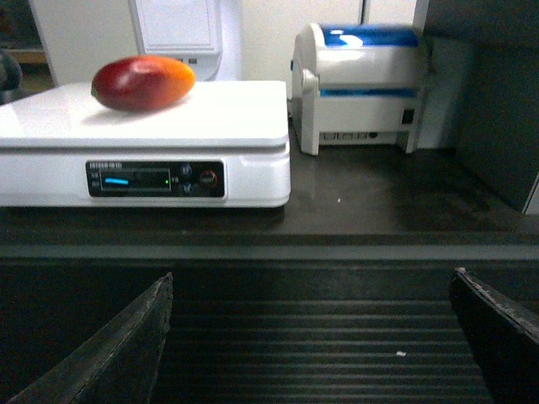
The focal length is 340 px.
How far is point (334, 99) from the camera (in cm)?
45.7
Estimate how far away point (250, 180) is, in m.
0.322
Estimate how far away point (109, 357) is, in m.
0.068
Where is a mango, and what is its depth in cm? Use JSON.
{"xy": [143, 82], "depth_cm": 35.5}
